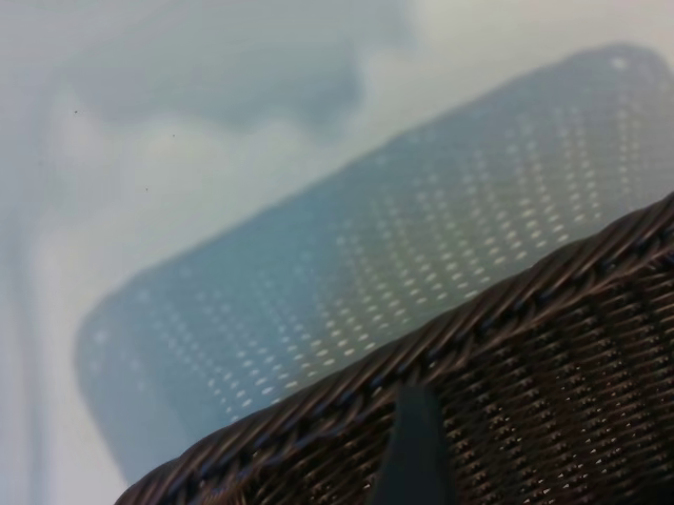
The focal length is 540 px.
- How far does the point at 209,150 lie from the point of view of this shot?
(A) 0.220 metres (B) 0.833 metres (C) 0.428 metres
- (A) 0.220 metres
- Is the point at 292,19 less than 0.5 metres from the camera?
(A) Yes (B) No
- (A) Yes
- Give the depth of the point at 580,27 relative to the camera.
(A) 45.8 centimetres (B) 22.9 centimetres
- (B) 22.9 centimetres
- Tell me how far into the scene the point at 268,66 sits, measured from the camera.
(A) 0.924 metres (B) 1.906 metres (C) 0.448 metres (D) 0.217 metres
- (D) 0.217 metres
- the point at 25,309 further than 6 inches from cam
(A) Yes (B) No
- (A) Yes
